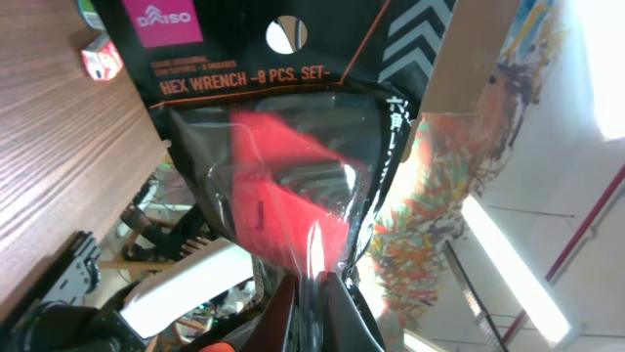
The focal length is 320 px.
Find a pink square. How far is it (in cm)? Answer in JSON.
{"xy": [163, 19], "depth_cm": 8.0}
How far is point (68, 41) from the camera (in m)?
0.443
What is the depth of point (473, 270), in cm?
294.8
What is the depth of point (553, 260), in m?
2.243
